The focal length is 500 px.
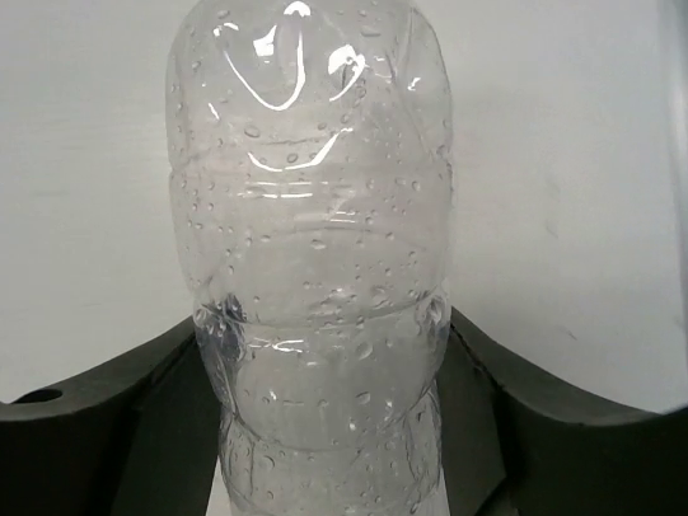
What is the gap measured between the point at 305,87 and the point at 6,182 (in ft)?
0.694

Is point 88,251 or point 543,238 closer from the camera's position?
point 543,238

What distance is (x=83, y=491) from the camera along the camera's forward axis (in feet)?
0.214

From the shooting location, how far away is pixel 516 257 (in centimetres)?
22.6

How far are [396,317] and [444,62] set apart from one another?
0.145 metres

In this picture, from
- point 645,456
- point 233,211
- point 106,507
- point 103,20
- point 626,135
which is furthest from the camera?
point 103,20

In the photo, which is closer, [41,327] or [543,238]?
[543,238]

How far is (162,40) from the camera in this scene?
0.240 meters

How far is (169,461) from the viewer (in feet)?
0.305

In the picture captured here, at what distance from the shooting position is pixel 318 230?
0.385 feet

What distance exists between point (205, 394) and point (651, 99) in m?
0.222

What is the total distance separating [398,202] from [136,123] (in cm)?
17.3

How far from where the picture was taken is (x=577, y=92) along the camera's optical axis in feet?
0.720

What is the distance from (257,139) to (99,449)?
74 millimetres

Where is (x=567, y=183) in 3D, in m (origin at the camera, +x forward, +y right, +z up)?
(0.222, 0.101, 0.034)

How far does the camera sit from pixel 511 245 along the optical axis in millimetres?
226

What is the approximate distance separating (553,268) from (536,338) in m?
0.033

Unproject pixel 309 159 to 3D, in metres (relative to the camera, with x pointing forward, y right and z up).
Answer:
(0.118, -0.008, 0.023)

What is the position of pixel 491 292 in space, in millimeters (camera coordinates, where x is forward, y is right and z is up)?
(229, 68, -16)

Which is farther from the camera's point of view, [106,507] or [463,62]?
[463,62]

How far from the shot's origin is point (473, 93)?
22.5 cm

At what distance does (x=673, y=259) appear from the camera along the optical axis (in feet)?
0.716

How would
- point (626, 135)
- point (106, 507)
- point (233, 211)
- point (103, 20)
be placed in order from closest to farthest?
point (106, 507) < point (233, 211) < point (626, 135) < point (103, 20)
